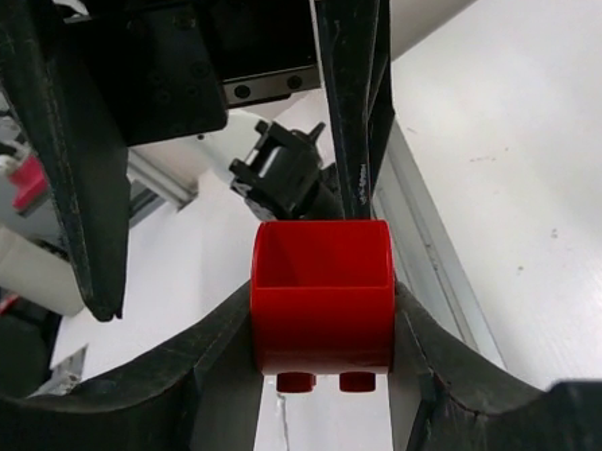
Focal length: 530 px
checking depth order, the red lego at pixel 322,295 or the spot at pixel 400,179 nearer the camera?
the red lego at pixel 322,295
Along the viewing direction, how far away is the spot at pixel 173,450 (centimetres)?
about 7.0 centimetres
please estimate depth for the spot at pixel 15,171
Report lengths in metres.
about 1.435 metres
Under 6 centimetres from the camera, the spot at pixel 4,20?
no
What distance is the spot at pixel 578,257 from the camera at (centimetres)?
about 40.2 centimetres
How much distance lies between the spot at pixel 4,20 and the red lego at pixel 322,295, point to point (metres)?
about 0.106 metres
